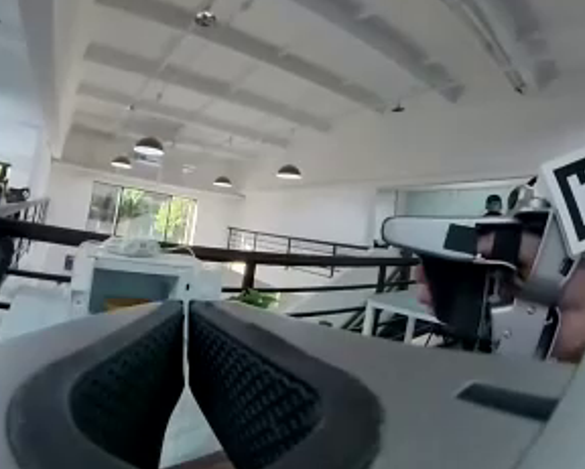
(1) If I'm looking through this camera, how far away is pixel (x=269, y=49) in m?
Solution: 4.08
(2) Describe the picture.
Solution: A gripper with dark textured pads is in the foreground of a bright white room with ceiling beams, hanging lamps, black railings and another gripper-like device held at the right.
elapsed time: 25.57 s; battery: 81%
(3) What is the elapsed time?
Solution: 25.57 s
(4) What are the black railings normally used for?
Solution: They are normally used to keep people from falling over an edge.
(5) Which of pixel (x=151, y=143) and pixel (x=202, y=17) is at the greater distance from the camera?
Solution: pixel (x=151, y=143)
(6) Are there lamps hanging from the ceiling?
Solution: Yes, several dome-shaped lamps hang from the ceiling.
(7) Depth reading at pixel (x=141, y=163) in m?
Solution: 5.54
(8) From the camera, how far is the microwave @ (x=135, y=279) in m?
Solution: 0.94
